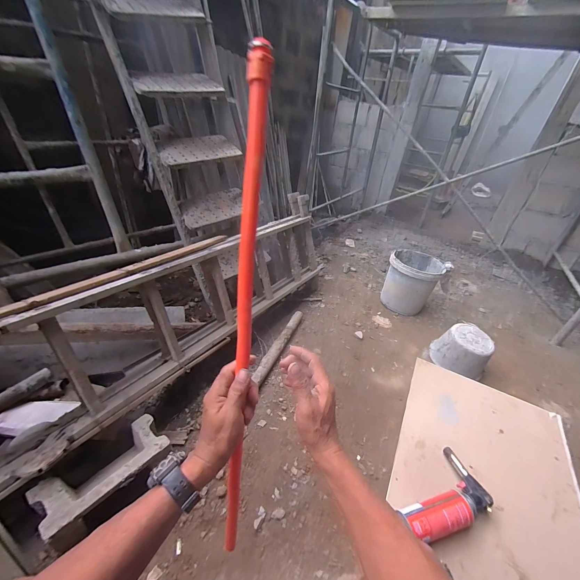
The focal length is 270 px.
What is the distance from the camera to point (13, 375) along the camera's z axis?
0.874m

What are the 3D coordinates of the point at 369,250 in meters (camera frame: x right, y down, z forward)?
(0.700, -0.348, 2.395)

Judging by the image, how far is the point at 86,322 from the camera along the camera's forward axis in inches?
39.52

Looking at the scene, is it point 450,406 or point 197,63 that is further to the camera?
point 197,63

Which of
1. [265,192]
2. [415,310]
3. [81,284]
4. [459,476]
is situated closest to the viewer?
[459,476]

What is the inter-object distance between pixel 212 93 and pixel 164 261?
2.911 feet

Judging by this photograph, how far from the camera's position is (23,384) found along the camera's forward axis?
33.18 inches

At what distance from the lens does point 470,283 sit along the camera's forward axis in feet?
6.792

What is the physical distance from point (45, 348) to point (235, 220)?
3.393ft

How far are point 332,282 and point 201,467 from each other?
1.614 metres

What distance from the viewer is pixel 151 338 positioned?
44.85 inches

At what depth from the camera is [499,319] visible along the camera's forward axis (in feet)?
5.622

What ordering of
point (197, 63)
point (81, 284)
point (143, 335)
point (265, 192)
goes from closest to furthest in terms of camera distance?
1. point (81, 284)
2. point (143, 335)
3. point (197, 63)
4. point (265, 192)

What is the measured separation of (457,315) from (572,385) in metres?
0.576

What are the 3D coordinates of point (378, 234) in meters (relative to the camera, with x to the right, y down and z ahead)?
(0.850, -0.535, 2.623)

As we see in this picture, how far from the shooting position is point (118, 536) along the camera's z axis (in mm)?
296

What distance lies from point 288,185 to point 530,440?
2.563m

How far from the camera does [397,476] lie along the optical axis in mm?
720

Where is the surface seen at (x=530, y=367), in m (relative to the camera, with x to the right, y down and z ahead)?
(1.207, 0.390, 1.363)

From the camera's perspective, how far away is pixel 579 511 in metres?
0.663

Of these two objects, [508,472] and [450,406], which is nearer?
[508,472]

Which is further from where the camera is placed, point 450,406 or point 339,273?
point 339,273

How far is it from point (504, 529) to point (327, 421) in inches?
24.76
